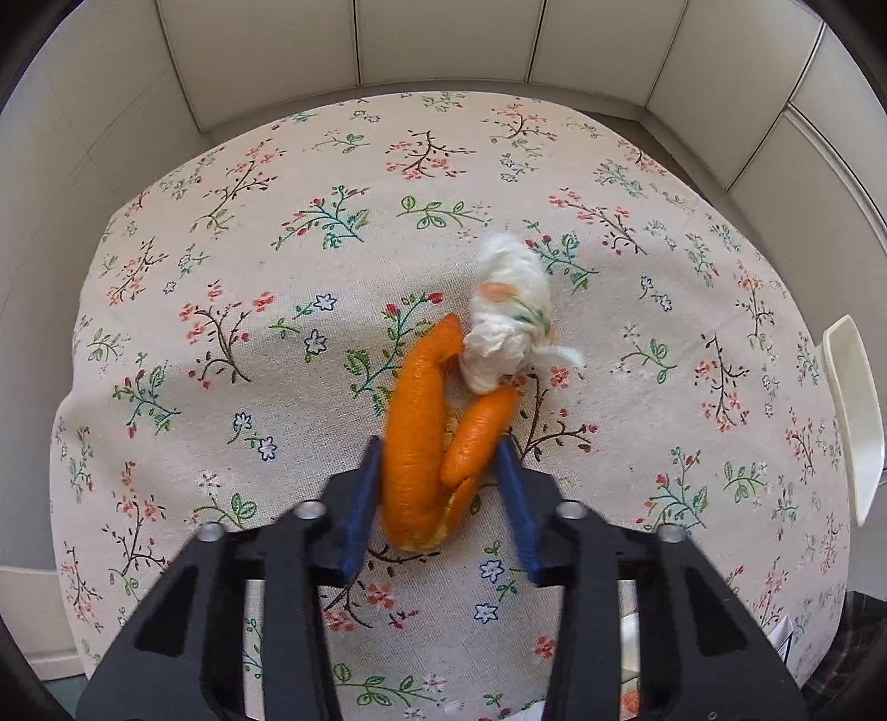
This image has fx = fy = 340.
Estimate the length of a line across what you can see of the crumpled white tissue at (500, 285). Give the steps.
Real span ≈ 5.3 cm
Edge pixels: (487, 236), (523, 370)
Span in the image = √((523 − 487)² + (370 − 236)²) = 139 px
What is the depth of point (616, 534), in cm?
7.2
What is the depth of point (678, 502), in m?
0.12
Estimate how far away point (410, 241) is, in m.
0.15
